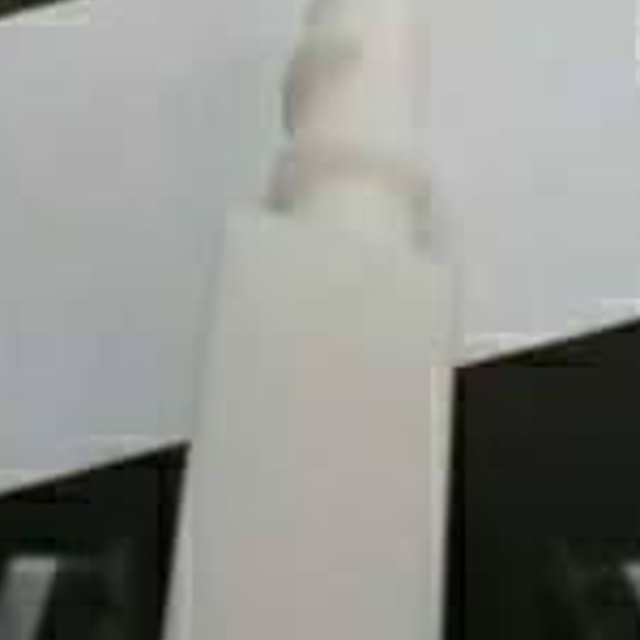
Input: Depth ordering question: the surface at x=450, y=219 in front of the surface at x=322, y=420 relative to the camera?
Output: Nope
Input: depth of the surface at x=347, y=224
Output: 0.086 metres
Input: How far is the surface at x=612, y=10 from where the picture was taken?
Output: 0.120 metres
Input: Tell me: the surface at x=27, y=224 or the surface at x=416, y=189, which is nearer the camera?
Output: The surface at x=416, y=189
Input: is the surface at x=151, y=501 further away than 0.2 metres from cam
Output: Nope
